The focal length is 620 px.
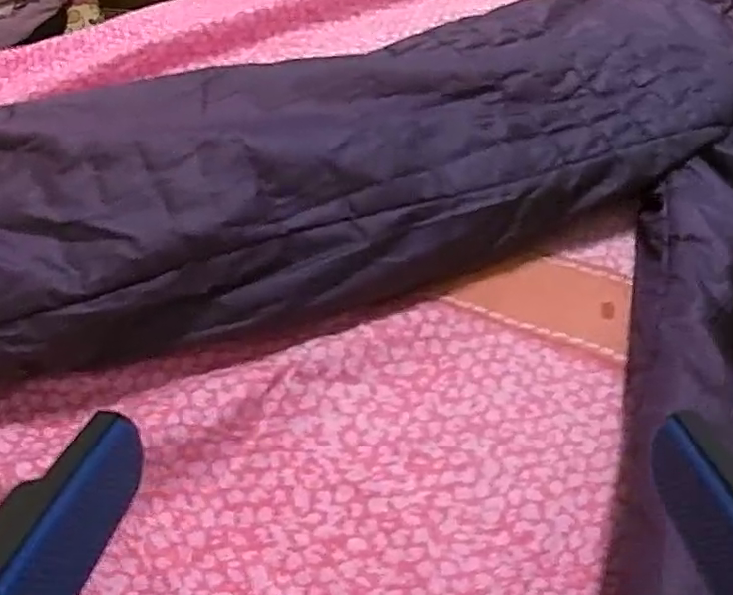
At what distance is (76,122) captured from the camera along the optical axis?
7.18 inches

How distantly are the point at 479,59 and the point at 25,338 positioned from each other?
8.14 inches

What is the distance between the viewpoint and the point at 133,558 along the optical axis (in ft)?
0.55

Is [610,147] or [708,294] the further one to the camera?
[610,147]

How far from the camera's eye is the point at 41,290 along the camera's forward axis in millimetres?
159

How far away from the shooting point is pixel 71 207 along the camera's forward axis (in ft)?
0.54

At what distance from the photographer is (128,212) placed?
169 mm

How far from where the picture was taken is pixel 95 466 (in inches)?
3.67

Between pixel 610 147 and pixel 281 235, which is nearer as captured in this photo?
pixel 281 235

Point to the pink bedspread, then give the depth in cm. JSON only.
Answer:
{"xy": [310, 561], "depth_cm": 16.9}

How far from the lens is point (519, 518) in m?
0.17

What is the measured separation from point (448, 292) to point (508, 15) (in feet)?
0.60

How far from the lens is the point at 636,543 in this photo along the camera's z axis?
13.9 centimetres

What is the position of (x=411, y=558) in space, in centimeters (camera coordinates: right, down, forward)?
(1.2, 7.6, 16.7)

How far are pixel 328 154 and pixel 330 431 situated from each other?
0.09 metres

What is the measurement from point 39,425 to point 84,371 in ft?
0.08

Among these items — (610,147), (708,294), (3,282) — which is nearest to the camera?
(3,282)

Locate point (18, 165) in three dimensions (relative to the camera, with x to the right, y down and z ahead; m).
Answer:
(-0.110, -0.039, 0.168)
